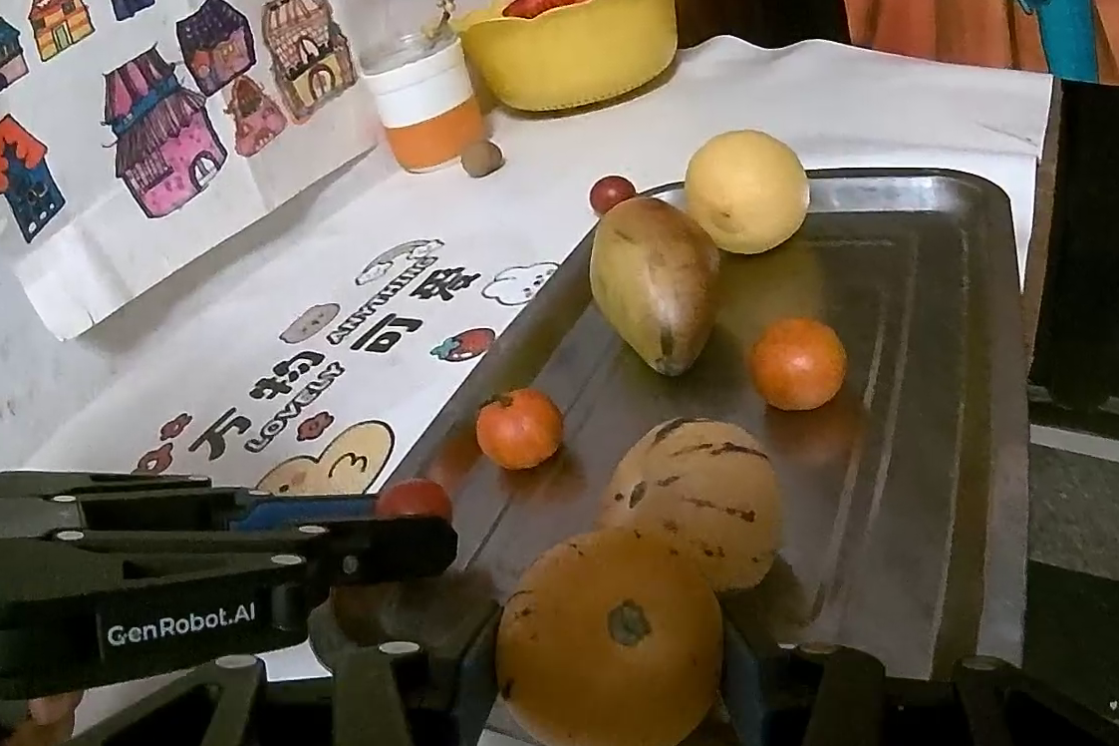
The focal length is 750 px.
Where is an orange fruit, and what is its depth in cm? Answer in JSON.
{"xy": [797, 360], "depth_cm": 23.2}
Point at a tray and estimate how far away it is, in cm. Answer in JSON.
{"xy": [902, 562], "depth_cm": 18.6}
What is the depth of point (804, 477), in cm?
22.2
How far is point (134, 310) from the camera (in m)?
0.427
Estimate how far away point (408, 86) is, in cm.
50.5
